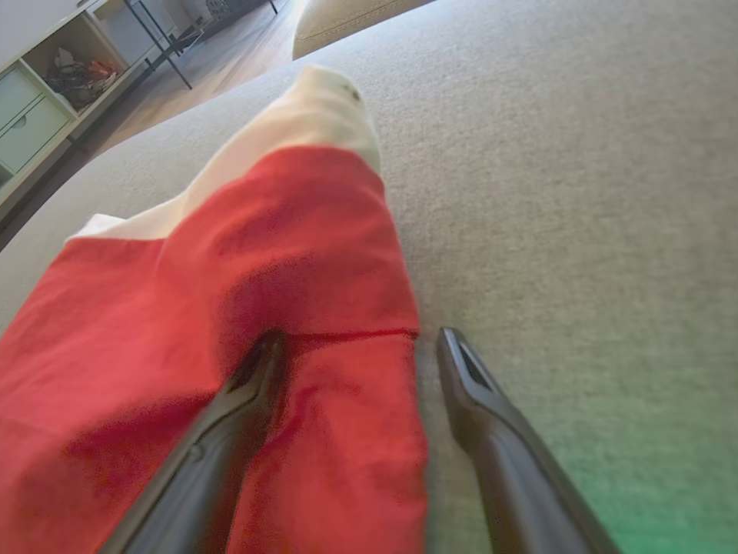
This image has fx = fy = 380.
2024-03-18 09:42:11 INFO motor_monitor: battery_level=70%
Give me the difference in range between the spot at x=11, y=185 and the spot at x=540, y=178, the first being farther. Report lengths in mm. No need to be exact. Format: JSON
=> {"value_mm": 1452}
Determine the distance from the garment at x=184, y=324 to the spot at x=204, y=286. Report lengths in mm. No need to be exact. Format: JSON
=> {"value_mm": 16}
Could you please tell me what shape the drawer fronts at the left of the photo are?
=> Roughly rectangular
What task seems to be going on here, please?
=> Handling or folding a cloth item
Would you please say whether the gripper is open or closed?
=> The gripper is open.
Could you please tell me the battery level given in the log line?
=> 70%
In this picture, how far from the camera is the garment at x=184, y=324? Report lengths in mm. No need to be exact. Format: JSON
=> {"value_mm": 98}
